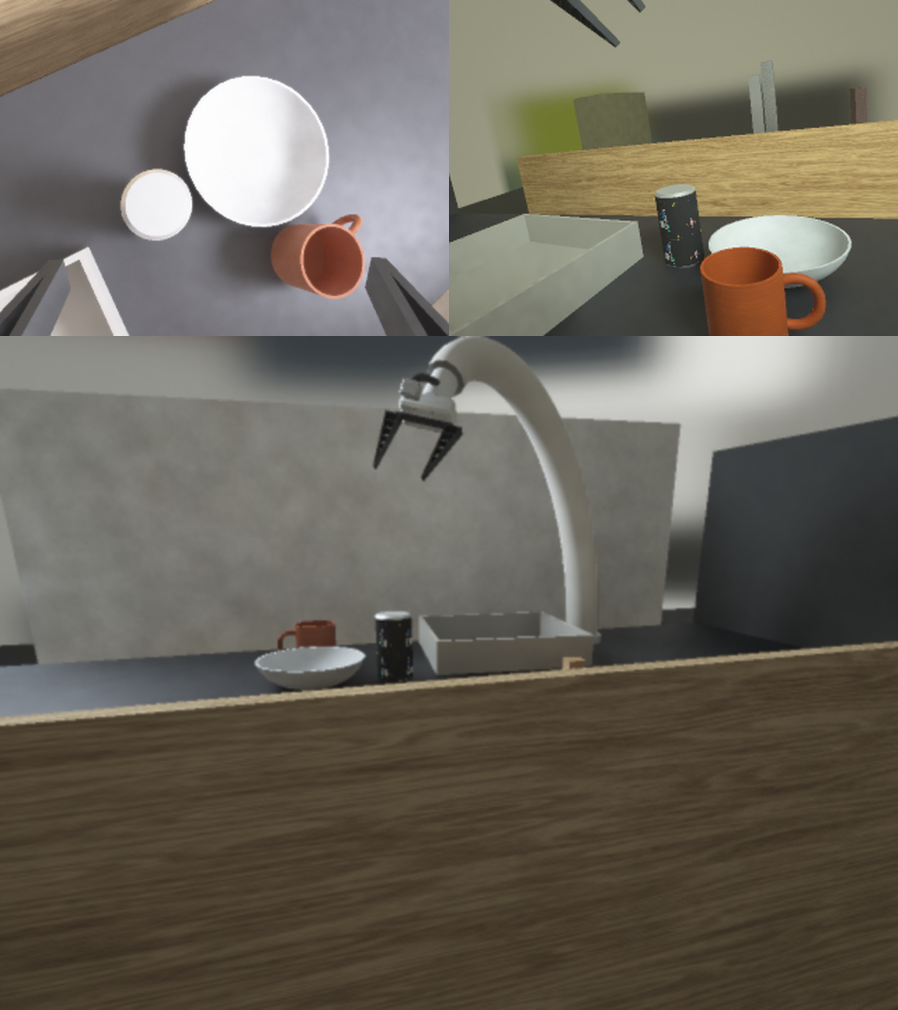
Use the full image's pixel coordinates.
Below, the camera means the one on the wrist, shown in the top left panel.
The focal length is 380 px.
If the end effector travels 5 inches straight along where it's pointed, does it stop short of the can seen at (155, 205)?
Options: No | Yes
Yes
Distance, please: fingertips to the mug seen at (322, 257).
Options: 58.4 inches | 9.2 inches | 31.6 inches | 17.1 inches
17.1 inches
what sideways move puts the gripper in line with the can seen at (155, 205)?
Options: left: 2.3 inches | right: 2.3 inches
left: 2.3 inches
